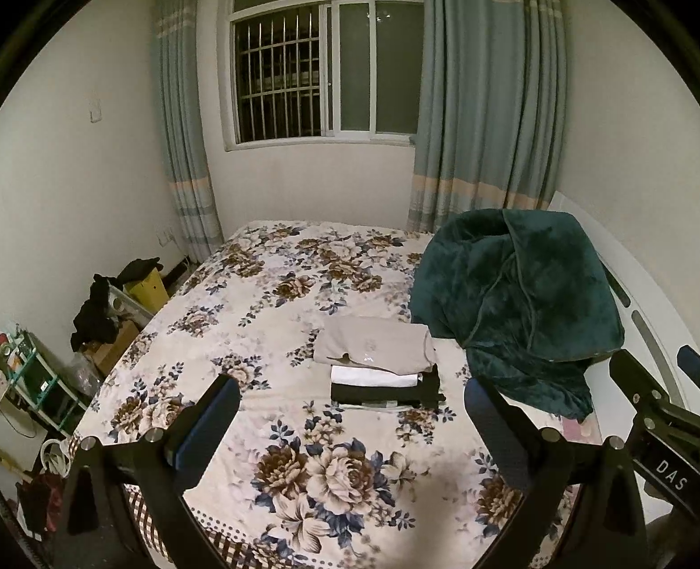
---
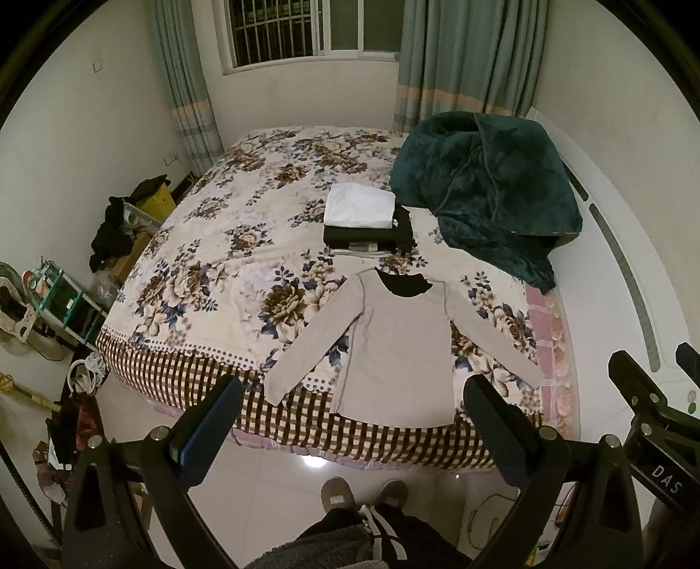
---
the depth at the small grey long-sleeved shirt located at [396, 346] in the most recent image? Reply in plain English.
About 711mm.
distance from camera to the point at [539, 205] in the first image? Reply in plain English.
Looks like 1321mm.
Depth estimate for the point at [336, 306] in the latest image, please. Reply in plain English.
Close to 788mm.
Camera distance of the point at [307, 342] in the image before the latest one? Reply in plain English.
Around 888mm.
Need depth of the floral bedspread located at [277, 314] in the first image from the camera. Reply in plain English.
997mm.
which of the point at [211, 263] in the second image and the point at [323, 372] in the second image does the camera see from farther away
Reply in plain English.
Probably the point at [211, 263] in the second image.
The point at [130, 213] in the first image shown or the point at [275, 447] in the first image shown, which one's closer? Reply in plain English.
Going with the point at [275, 447] in the first image shown.
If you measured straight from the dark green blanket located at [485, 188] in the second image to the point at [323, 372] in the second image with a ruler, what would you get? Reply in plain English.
Straight line: 932mm.
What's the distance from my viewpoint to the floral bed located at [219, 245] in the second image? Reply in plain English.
Close to 925mm.
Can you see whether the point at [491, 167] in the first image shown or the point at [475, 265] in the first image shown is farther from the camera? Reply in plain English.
Looks like the point at [491, 167] in the first image shown.
